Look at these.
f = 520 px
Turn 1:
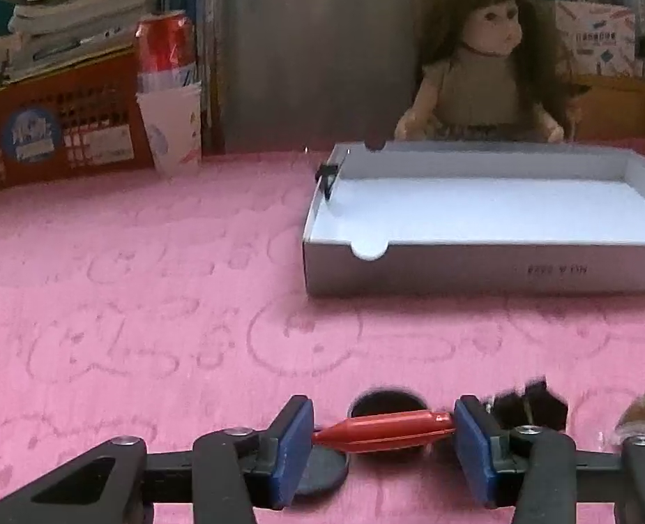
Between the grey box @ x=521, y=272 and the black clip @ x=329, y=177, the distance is 185 millimeters.
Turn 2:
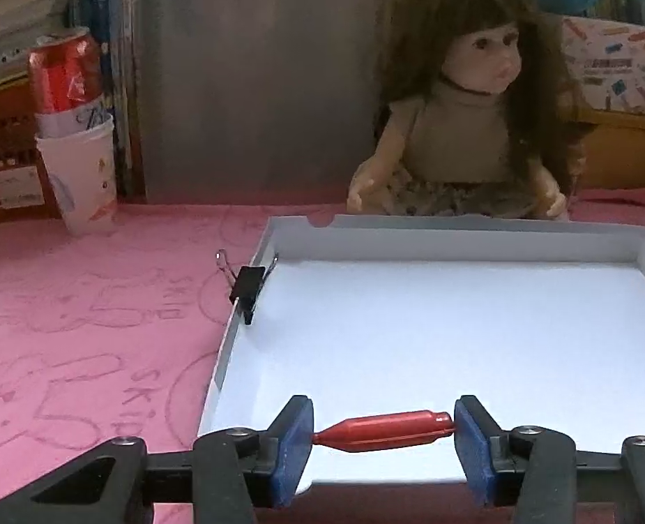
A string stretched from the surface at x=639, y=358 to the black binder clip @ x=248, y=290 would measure 246 millimeters.
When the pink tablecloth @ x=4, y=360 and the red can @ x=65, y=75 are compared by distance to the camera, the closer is the pink tablecloth.
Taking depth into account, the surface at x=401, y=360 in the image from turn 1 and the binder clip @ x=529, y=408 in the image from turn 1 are 89 millimeters apart.
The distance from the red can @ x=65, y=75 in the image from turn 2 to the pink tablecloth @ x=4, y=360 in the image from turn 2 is 232 millimeters.
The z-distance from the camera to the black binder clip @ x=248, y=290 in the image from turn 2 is 302 millimeters.
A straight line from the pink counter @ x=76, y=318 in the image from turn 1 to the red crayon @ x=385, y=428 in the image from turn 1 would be 242 millimeters long.
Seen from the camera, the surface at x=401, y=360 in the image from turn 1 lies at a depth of 252 millimeters.
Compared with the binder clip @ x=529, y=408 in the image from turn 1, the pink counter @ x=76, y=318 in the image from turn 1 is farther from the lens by 141 millimeters.
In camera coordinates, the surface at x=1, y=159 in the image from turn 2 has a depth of 474 millimeters.
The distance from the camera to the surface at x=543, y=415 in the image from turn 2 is 250 millimeters.
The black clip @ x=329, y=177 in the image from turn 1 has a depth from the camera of 415 millimeters.
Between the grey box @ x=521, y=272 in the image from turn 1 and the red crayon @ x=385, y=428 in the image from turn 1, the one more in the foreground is the red crayon.
